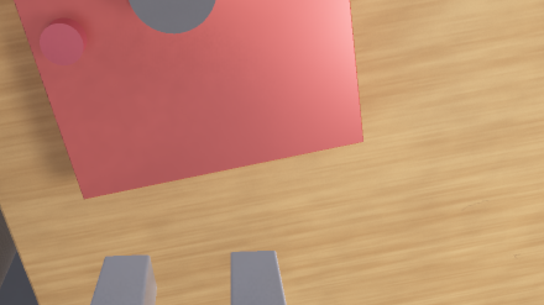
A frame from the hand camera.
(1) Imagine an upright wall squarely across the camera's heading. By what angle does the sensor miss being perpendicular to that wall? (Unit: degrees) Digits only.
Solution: 26
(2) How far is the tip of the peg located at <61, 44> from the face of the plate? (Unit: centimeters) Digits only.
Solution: 1.2
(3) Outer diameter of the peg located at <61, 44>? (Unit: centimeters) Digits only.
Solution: 2.0
